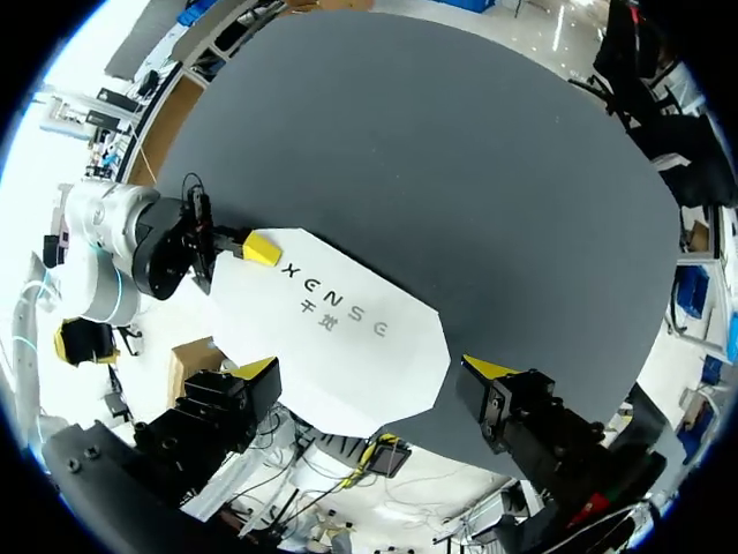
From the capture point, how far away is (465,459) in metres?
0.286

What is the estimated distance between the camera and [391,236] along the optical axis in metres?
0.301

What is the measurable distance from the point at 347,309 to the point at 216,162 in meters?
0.407

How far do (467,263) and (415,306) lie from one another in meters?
0.090

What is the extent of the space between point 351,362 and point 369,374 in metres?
0.017

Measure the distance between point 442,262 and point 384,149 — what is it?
0.562ft

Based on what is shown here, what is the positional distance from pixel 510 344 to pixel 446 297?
110 mm

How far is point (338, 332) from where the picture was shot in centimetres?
20.0

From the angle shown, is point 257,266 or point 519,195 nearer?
point 257,266

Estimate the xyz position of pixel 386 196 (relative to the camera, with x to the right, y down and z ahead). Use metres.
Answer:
(0.019, -0.104, 0.301)

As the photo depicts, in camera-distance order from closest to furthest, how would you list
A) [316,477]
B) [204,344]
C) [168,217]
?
[168,217] < [316,477] < [204,344]

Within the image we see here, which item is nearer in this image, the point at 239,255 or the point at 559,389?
the point at 239,255

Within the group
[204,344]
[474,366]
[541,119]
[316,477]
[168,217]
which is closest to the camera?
[474,366]

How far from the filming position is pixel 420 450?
1057 mm

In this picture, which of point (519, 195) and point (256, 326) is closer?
point (256, 326)

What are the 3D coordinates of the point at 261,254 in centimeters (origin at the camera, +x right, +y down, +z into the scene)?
(-10.6, -2.2, 21.6)

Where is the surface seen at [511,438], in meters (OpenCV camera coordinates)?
(0.043, 0.050, 0.054)

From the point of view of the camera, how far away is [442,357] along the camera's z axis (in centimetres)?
22.1

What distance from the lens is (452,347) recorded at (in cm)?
28.8

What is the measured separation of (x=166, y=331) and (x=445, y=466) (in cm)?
226.5

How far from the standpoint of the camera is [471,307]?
0.283 meters

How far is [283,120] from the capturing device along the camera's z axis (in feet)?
1.091

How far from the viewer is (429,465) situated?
104.8 cm
